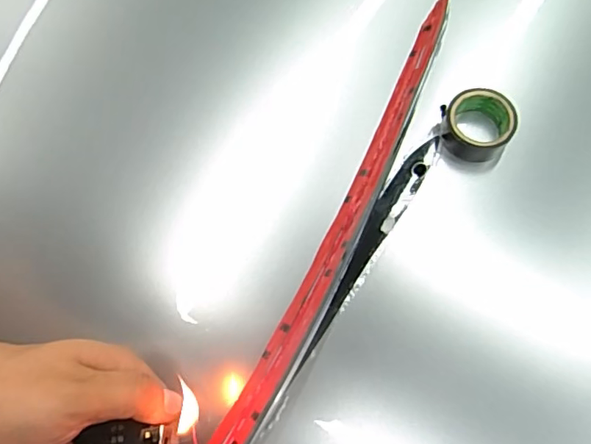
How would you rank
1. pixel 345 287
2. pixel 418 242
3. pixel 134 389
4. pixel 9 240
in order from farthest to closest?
pixel 9 240, pixel 418 242, pixel 345 287, pixel 134 389

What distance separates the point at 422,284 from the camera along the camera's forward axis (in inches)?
34.24

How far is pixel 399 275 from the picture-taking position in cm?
86.0

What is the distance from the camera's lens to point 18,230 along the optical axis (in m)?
1.656

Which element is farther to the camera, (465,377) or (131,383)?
(465,377)

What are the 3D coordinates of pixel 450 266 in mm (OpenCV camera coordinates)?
(271, 78, 903)

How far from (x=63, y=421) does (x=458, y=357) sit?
759 millimetres

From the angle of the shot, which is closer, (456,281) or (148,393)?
(148,393)

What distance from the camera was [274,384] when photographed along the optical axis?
0.982 feet

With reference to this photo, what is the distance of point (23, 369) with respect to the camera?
0.840 feet

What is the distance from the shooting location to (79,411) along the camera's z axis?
25.6cm

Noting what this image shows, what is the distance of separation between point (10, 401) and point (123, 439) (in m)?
0.066

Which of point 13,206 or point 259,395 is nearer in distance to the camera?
point 259,395

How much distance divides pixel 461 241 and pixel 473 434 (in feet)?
1.095

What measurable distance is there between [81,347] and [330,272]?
14.7 cm

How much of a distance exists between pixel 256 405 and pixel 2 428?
127 millimetres

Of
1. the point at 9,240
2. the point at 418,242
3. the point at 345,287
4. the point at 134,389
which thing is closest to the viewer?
the point at 134,389

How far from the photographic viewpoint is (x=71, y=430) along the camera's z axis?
0.843 ft

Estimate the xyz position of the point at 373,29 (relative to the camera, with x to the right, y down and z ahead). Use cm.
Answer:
(33.7, -83.9, 224.3)

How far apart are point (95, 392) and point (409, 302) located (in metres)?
0.688

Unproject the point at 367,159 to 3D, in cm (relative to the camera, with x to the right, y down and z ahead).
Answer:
(4.8, -4.1, 34.1)

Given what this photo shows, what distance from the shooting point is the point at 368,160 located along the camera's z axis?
1.118 ft

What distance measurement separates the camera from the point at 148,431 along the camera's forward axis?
281 mm
